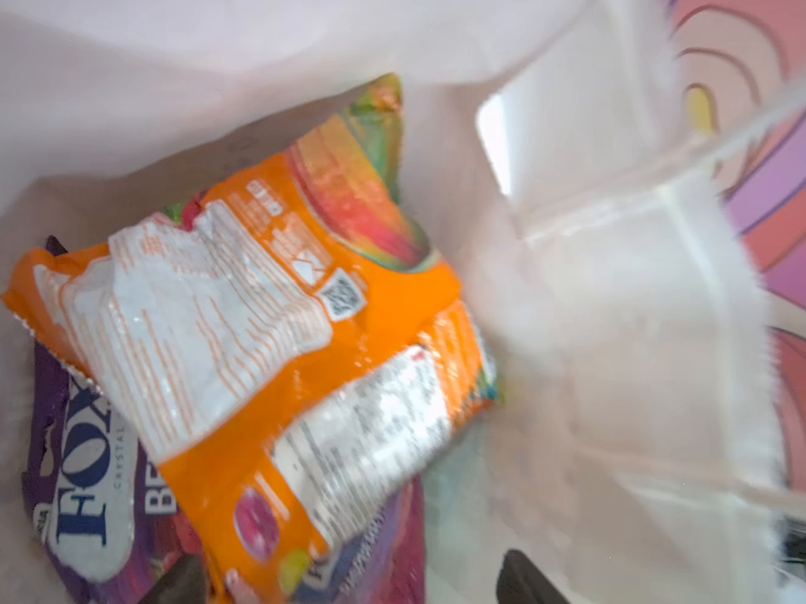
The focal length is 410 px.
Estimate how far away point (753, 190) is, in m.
0.41
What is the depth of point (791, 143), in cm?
36.6
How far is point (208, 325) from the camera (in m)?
0.11
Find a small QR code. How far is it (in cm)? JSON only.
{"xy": [342, 299], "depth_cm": 11.7}
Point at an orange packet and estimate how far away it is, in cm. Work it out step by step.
Pixel: (274, 334)
Edge pixels: (202, 195), (365, 526)
Size in the image = sqrt((365 - 202)^2 + (526 - 195)^2) = 369 px
Physical size ≈ 10.8 cm
Distance = focal length * physical size / size in the image = 410 * 10.8 / 369 = 12.0 cm
